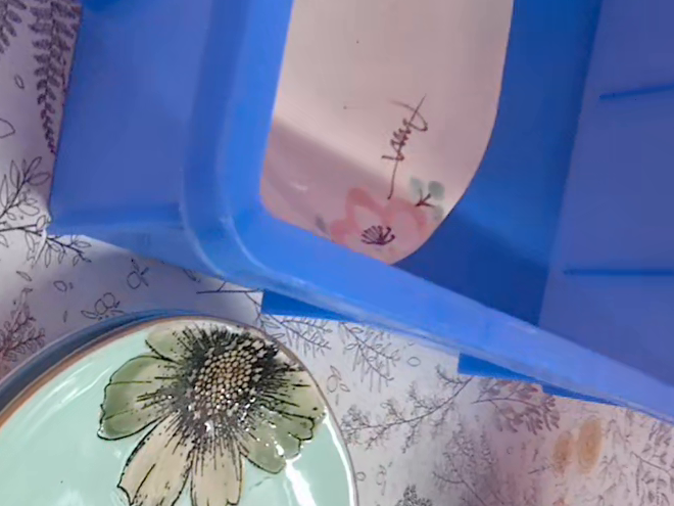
> What's the z-distance of point [376, 151] from the camera? Measure in cm. Write numbers in words.
Thirty-two centimetres
> What's nearer the camera in this picture, point [577, 427] or point [70, 485]?
Point [70, 485]
> Work out whether point [44, 26] or point [514, 56] is the more distant one.
Point [514, 56]
> What's the z-distance of point [34, 286] from the camera? Measure in cm. Write numbers in words.
Twenty-one centimetres
> Distance of point [213, 334] from the lens? Measure in cm. Write numbers in words.
Twenty-three centimetres
> Can you estimate how far point [213, 334] is from point [577, 427]? Measure in cm. Write numbers in words.
Thirty-eight centimetres
